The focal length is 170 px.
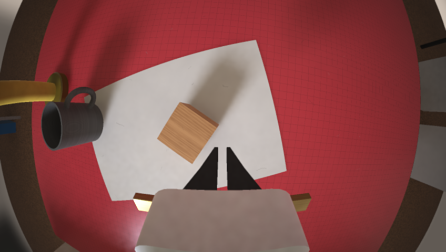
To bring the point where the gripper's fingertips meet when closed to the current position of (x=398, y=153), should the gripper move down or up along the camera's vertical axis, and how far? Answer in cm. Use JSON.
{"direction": "down", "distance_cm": 4.4}

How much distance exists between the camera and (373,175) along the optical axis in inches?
9.86

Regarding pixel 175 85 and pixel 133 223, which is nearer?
pixel 175 85

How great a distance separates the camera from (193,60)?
9.54 inches

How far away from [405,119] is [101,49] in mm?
689

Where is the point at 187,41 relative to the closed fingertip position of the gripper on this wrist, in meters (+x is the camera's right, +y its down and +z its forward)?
(-0.056, -0.158, 0.092)

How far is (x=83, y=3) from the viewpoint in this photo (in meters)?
0.235

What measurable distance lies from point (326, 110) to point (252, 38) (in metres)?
0.167

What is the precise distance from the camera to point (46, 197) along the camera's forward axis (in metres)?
0.279

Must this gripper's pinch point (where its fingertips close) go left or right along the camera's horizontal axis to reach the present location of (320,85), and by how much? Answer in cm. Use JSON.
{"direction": "right", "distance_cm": 15.9}

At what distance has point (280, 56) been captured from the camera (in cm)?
24.0

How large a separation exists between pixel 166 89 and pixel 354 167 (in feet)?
1.194

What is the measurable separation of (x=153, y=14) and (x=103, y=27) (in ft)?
0.385

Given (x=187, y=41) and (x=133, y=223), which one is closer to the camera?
(x=187, y=41)

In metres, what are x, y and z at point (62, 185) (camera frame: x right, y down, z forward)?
(-0.400, 0.148, 0.271)

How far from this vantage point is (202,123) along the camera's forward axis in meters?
0.195

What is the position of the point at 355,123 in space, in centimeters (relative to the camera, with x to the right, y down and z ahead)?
(24.2, -0.5, 24.4)

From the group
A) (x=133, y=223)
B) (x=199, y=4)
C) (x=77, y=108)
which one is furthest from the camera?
(x=133, y=223)

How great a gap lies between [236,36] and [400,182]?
1.728 feet

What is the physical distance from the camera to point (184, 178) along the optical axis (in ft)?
0.842

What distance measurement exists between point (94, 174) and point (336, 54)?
51.2cm

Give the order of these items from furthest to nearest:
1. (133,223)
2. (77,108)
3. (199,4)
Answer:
(133,223)
(199,4)
(77,108)

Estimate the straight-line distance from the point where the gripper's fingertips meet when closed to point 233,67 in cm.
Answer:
14.4

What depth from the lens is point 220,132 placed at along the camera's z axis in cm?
24.9

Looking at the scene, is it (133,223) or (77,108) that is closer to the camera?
(77,108)

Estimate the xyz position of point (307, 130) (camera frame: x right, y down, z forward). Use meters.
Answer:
(0.134, 0.007, 0.247)

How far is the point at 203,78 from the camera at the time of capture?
0.244 meters
